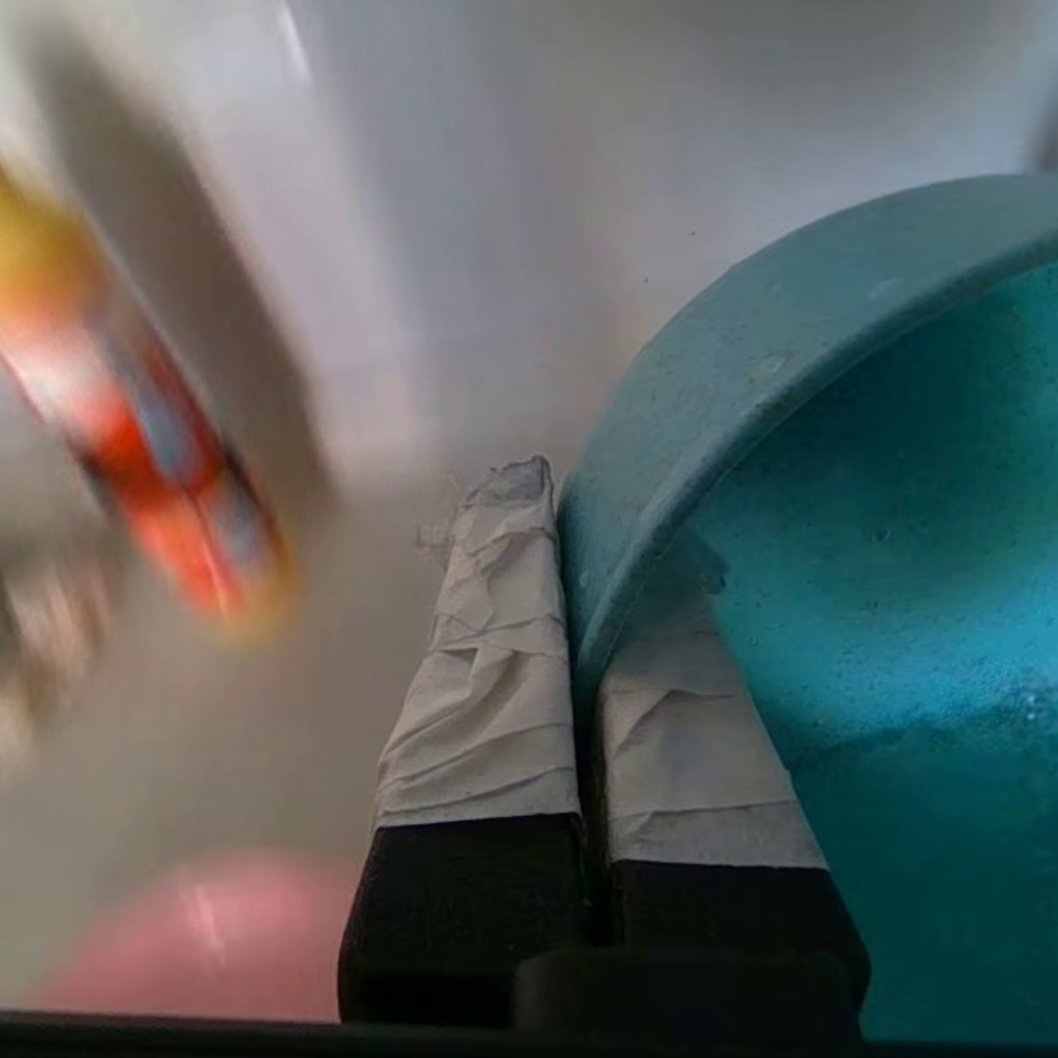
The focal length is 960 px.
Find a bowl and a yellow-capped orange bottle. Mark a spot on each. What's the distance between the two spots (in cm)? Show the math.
Bowl: pixel (991, 589), depth ≈ 17.7 cm
Yellow-capped orange bottle: pixel (91, 381), depth ≈ 37.1 cm
Difference in the image plane ≈ 25.3 cm
Depth difference = 37.1 - 17.7 = 19.4 cm
Distance = sqrt(difference in the image plane^2 + depth difference^2) = sqrt(25.3^2 + 19.4^2) = 31.9 cm
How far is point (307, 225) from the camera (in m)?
0.441
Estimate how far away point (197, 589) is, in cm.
44.9
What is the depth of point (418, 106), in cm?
40.3
